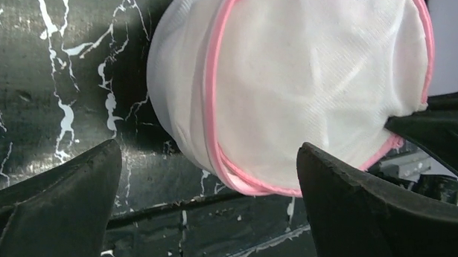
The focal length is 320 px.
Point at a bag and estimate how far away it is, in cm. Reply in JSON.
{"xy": [292, 51], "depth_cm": 17.6}
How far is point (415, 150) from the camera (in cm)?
69.0
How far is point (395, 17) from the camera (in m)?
0.178
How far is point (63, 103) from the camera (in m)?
0.227
